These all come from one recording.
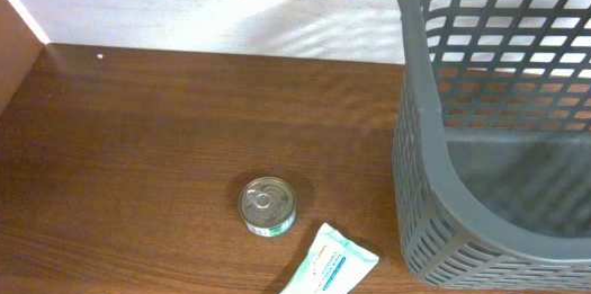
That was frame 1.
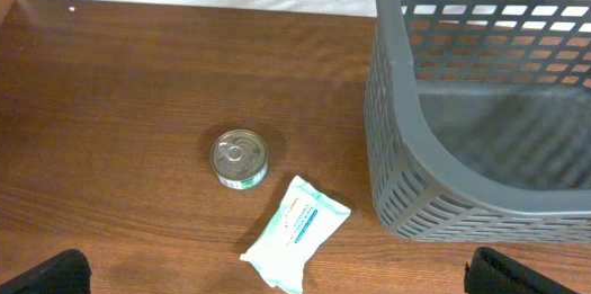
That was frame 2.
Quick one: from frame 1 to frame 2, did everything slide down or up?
up
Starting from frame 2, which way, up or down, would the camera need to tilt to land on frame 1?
up
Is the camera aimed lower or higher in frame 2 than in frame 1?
lower
